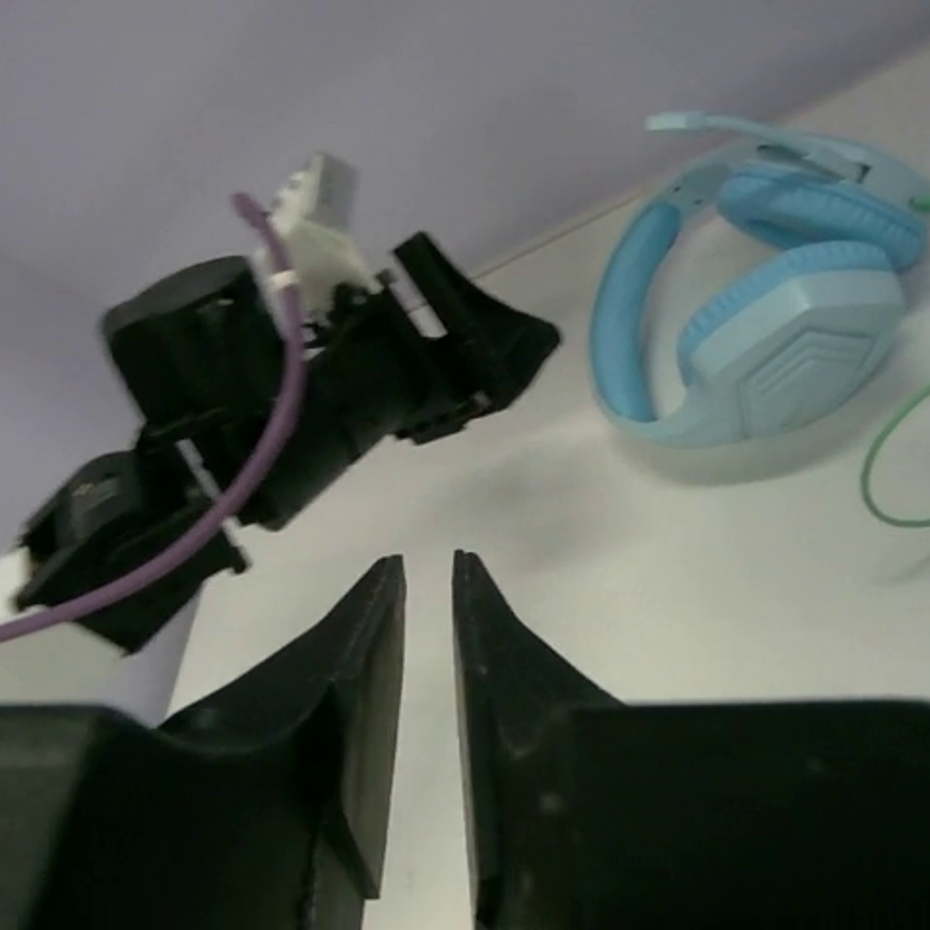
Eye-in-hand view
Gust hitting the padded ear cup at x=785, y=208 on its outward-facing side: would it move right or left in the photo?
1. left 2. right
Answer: 1
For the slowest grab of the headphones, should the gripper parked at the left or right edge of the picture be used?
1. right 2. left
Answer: 2
